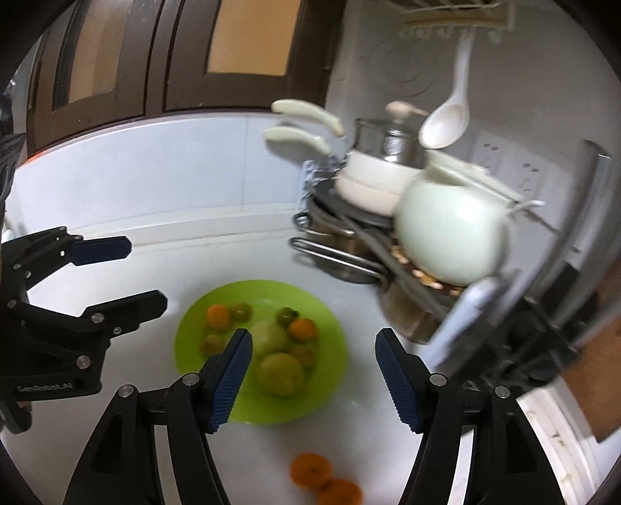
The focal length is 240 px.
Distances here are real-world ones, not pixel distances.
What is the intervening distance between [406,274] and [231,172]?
14.57 inches

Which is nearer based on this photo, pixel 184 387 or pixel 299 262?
pixel 184 387

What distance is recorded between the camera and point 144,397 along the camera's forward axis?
5.8 centimetres

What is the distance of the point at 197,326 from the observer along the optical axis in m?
0.283

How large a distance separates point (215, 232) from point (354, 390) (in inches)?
15.82

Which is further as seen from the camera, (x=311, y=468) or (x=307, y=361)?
(x=307, y=361)

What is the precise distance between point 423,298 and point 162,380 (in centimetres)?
32.1

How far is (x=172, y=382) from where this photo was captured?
225 millimetres

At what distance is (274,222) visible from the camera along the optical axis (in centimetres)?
52.1

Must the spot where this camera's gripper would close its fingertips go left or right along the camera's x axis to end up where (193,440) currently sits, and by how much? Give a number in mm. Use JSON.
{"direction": "left", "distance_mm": 34}

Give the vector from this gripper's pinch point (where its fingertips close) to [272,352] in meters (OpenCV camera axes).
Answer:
(-0.049, 0.061, 0.127)

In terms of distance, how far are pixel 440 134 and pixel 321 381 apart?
36.4 centimetres

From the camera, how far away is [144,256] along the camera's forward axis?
1.264ft

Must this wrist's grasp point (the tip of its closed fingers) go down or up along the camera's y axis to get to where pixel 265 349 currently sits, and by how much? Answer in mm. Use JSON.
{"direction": "down", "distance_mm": 56}

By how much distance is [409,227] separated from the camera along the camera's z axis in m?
0.247

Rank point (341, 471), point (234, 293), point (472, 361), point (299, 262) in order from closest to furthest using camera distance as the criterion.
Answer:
point (341, 471)
point (472, 361)
point (234, 293)
point (299, 262)

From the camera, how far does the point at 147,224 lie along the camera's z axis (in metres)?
0.395

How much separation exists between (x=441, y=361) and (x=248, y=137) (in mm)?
494

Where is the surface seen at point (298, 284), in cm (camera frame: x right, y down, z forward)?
(-2.8, 3.0, 40.6)

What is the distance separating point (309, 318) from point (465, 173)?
0.268 metres

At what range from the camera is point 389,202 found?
0.334 meters

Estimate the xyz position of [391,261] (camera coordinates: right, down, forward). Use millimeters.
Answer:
(92, -7, 280)

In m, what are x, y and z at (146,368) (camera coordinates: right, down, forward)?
(-0.212, 0.127, 0.227)

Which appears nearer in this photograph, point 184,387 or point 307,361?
point 184,387

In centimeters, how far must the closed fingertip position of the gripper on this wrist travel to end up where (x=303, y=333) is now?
17.3

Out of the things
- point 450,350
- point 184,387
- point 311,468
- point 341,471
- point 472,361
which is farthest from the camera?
point 450,350

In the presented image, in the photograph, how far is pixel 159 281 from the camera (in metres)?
0.347
